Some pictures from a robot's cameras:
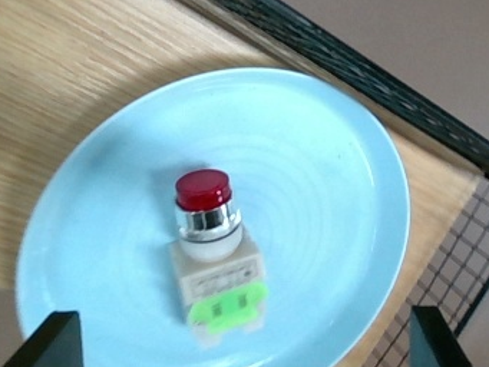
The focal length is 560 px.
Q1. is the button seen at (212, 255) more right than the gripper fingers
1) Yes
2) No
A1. 2) No

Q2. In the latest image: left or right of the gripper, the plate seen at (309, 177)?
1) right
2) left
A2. 1) right

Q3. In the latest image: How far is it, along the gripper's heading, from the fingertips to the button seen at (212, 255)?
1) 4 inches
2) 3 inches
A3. 2) 3 inches

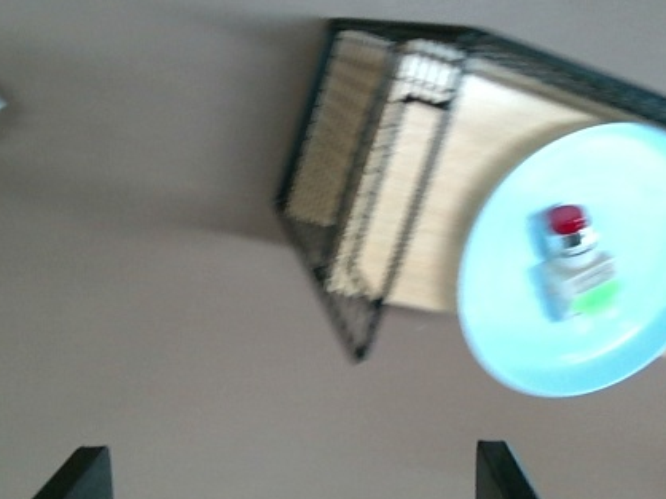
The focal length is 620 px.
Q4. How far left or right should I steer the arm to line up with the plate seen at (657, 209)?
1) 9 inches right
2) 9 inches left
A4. 1) 9 inches right

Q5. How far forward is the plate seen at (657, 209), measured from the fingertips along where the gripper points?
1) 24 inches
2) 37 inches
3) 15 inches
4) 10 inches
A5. 4) 10 inches

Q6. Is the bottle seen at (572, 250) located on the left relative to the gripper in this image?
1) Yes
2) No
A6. 2) No

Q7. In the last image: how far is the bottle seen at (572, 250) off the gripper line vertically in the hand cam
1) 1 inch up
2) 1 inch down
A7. 1) 1 inch up

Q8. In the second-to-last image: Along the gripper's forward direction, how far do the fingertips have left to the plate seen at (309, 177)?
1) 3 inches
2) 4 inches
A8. 2) 4 inches

